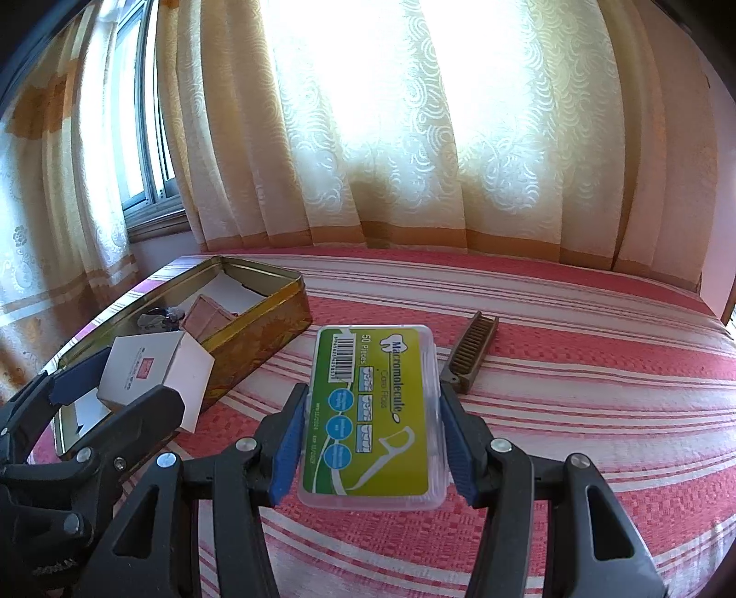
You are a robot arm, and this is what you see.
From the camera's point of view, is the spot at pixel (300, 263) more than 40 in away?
Nope

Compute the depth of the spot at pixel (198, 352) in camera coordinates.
11.1 cm

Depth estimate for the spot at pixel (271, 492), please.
6.3 cm

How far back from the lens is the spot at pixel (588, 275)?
32.9 cm

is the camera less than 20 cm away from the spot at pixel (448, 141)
Nope

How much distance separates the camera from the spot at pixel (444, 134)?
30.7 cm

